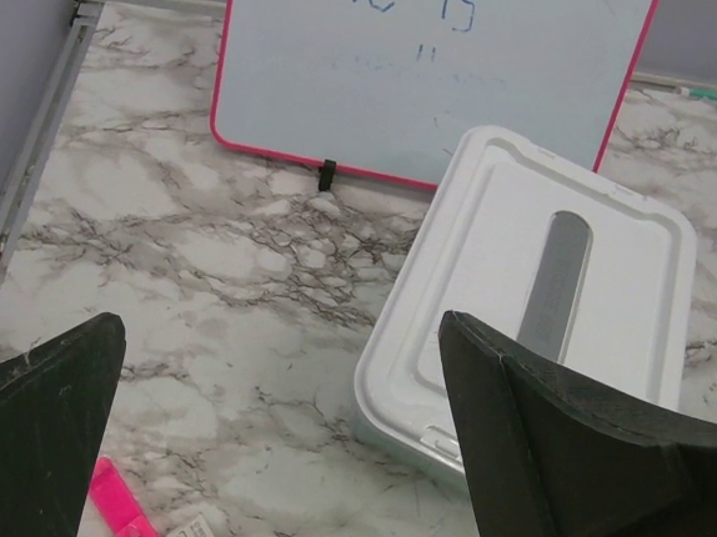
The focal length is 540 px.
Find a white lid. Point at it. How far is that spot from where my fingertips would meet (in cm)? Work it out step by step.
Where the fingertips would meet: at (284, 323), depth ≈ 14.9 cm
White lid: at (510, 185), depth ≈ 44.2 cm
Ahead = object depth − fingertip depth = 44.2 − 14.9 = 29.3 cm
Right of the fingertips ≈ 17.0 cm
Down from the fingertips ≈ -7.6 cm
Total distance = √(ahead² + right² + down²) = √(29.3² + 17.0² + (-7.6)²) = 34.7 cm
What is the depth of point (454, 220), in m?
0.414
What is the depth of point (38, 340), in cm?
47.8
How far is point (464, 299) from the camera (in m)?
0.383
